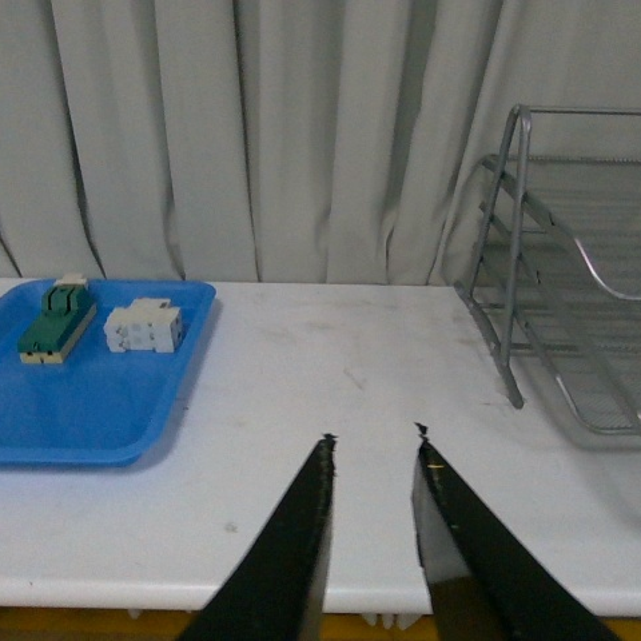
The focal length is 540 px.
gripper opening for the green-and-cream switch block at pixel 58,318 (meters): 0.053
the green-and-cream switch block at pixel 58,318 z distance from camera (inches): 23.5
